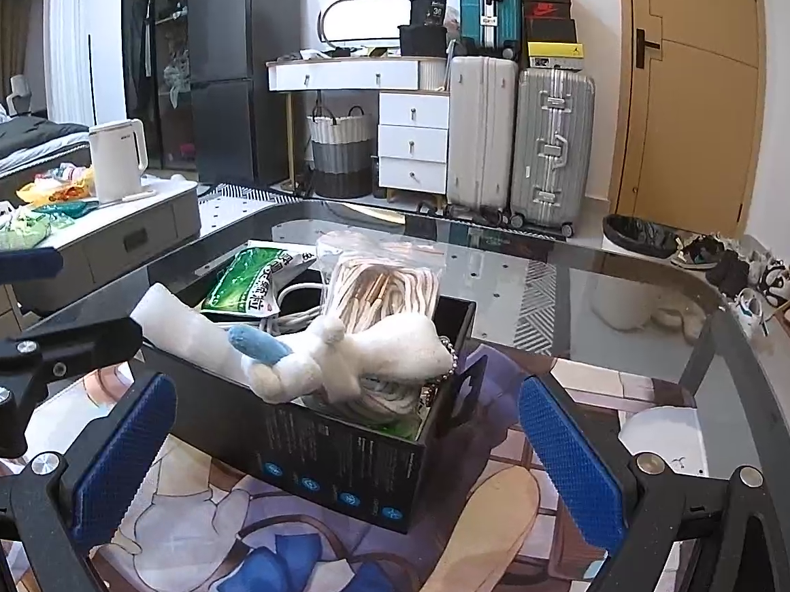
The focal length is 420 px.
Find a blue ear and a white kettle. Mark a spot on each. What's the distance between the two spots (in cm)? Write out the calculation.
Blue ear: at (258, 345), depth ≈ 14.6 cm
White kettle: at (118, 145), depth ≈ 99.0 cm
Offset across the image ≈ 69.3 cm
Depth offset = 99.0 - 14.6 = 84.4 cm
Straight-line distance = √(offset across the image² + depth offset²) = √(69.3² + 84.4²) = 109.2 cm
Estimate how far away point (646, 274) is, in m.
0.446
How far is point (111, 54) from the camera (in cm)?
251.0
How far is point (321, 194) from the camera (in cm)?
221.3
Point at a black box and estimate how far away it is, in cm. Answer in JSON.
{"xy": [537, 29], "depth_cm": 151.9}
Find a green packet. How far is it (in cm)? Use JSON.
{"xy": [261, 268], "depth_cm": 25.7}
